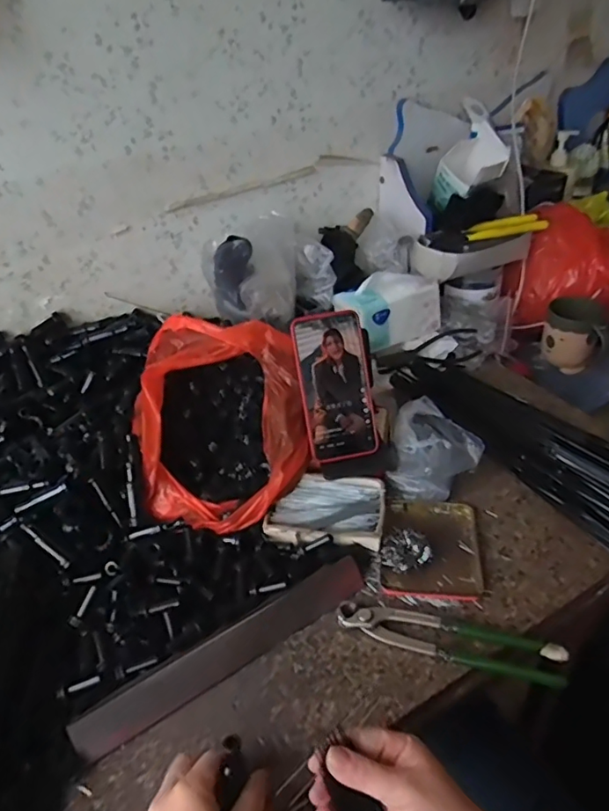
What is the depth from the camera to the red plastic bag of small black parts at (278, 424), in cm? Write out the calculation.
Edges: (218, 325), (218, 534)
True span across the view ~ 24.4 cm
Span in the image = 534 - 325 = 209 px
Focal length ~ 540 px
Distance from the camera = focal length * true span / span in the image = 540 * 24.4 / 209 = 63.0 cm
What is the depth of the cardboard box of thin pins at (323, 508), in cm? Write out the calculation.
Edges: (264, 517), (383, 527)
True span across the view ~ 13.2 cm
Span in the image = sqrt((383 - 264)**2 + (527 - 517)**2) = 119 px
Distance from the camera = focal length * true span / span in the image = 540 * 13.2 / 119 = 59.9 cm
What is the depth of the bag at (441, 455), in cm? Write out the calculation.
Edges: (399, 410), (474, 470)
True span across the view ~ 11.5 cm
Span in the image = sqrt((474 - 399)**2 + (470 - 410)**2) = 96 px
Distance from the camera = focal length * true span / span in the image = 540 * 11.5 / 96 = 64.7 cm
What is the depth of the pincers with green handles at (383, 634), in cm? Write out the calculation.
Edges: (338, 608), (566, 662)
True span across the view ~ 21.4 cm
Span in the image = sqrt((566 - 338)**2 + (662 - 608)**2) = 234 px
Distance from the camera = focal length * true span / span in the image = 540 * 21.4 / 234 = 49.4 cm
